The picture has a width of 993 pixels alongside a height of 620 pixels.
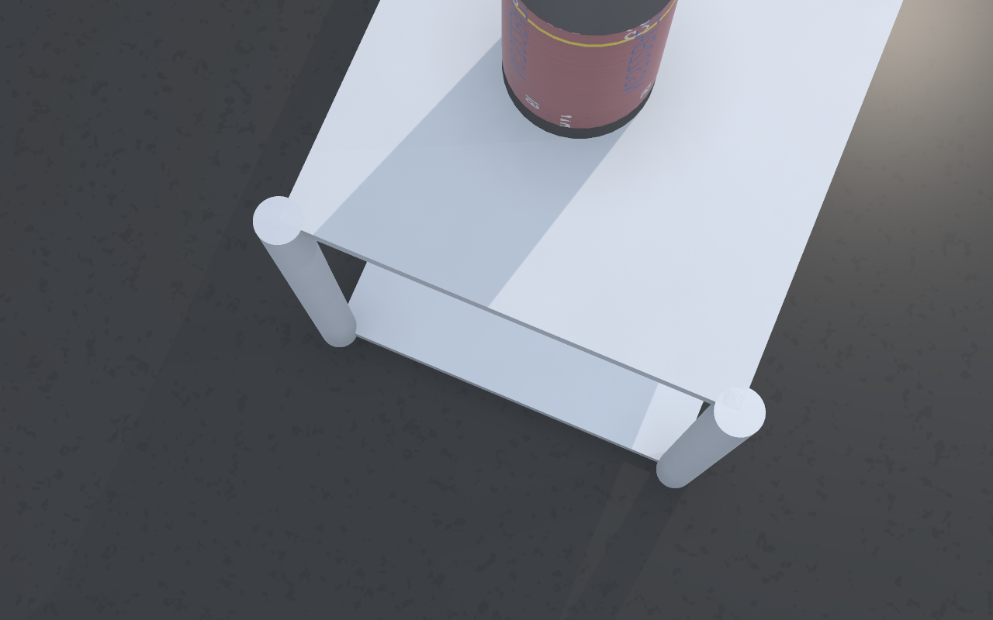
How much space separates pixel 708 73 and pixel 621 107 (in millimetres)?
58

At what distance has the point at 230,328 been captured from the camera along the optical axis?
0.939 m

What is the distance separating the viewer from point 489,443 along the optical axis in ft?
3.034

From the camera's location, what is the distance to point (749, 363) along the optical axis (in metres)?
0.670

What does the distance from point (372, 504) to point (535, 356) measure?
5.01 inches

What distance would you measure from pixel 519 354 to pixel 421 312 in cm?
6.2

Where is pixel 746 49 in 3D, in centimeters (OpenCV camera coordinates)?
(11.0, -11.4, 69.7)

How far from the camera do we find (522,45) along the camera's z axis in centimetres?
61.1

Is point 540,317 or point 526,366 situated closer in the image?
point 540,317

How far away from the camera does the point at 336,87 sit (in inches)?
38.07

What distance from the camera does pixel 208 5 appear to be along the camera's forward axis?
0.978 m

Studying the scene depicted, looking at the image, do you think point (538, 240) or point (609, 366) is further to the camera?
point (609, 366)

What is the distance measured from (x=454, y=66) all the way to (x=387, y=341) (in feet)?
0.873

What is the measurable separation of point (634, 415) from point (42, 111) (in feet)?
1.320

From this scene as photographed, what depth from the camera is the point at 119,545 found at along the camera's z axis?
914 millimetres

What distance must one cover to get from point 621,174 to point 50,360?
413 millimetres

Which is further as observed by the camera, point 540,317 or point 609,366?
point 609,366

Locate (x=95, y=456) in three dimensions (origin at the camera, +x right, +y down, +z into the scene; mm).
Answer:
(-233, 85, 925)

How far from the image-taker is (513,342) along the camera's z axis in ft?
3.039

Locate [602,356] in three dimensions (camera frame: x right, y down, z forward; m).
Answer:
(0.045, 0.020, 0.674)

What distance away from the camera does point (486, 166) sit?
2.255 ft
